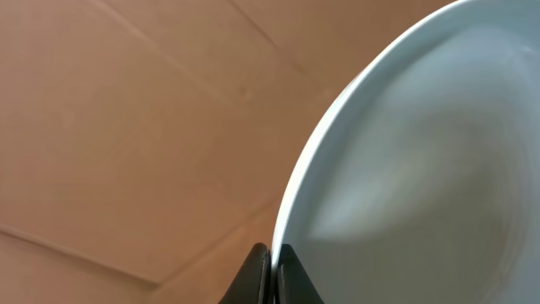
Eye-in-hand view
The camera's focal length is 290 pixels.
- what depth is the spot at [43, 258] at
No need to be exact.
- 82 centimetres
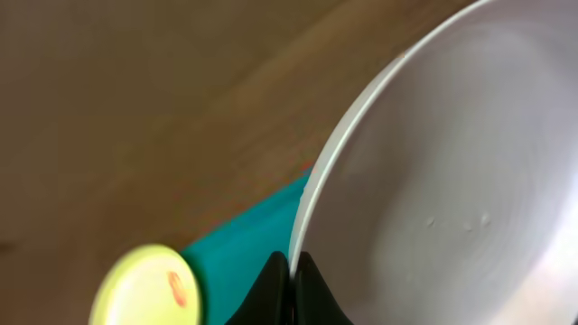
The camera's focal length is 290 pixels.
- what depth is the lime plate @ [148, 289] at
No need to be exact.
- 43 centimetres
